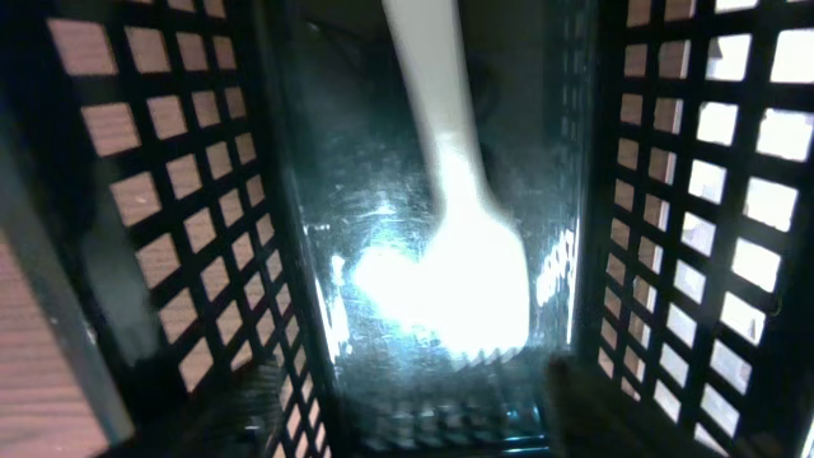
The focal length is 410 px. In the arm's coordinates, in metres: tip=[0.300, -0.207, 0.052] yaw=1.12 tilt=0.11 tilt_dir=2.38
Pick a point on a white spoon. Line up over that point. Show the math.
White spoon: at (473, 286)
Going straight down, the gripper lands at: (403, 266)
Gap right in the picture ≈ 0.026 m
Gap up in the picture ≈ -0.008 m
Picture right, in the arm's axes = (cos(yaw), sin(yaw)) = (cos(1.12), sin(1.12)) = (0.436, 0.900)
Picture up, in the arm's axes = (-sin(yaw), cos(yaw)) = (-0.900, 0.436)
Move = gap right × picture right + gap up × picture up = 0.026 × (0.436, 0.900) + (-0.008) × (-0.900, 0.436) = (0.019, 0.020) m
New position = tip + move = (0.300, -0.207) + (0.019, 0.020) = (0.319, -0.187) m
Distance to move = √(0.019² + 0.020²) = 0.028 m
Lined up to begin with (within 0.02 m)? 0.028 ≥ 0.02, so no
